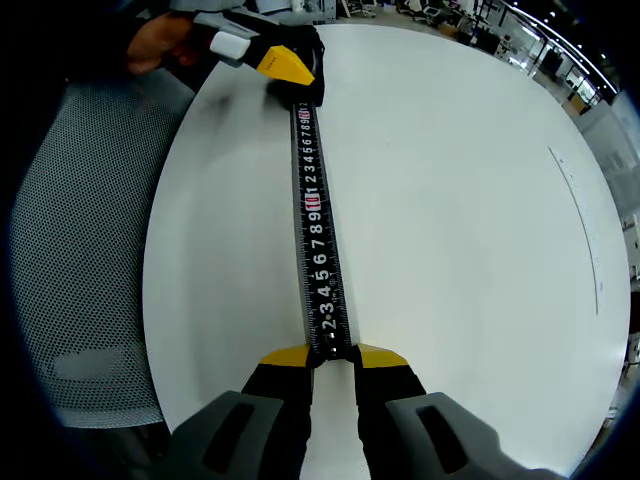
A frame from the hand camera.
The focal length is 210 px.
Point (x=192, y=361) further away than point (x=178, y=132)?
No
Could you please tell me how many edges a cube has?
12 edges
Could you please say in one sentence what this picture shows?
A gripper with yellow-tipped jaws holds the end of a black measuring tape that is pulled out over a white table.
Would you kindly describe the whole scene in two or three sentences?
A wide-angle view looks down on a white tabletop, with a black numbered tape stretched between a gripper at the bottom and a black and yellow object near a hand at the top. A grey mesh surface is on the left, and a room with bright ceiling lights is visible at the upper right.
Note to self: check how much farther point (x=210, y=169) is from the camera than the numbered blade at (x=314, y=229). Measure in centimeters. Reply in plain English.
About 4.1 centimetres.
For the log: distance between point (x=192, y=361) and the numbered blade at (x=314, y=229)? Measure in centimeters. Reply in plain English.
It's about 13.9 centimetres.
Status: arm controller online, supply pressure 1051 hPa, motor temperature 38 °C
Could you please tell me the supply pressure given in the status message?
1051 hPa
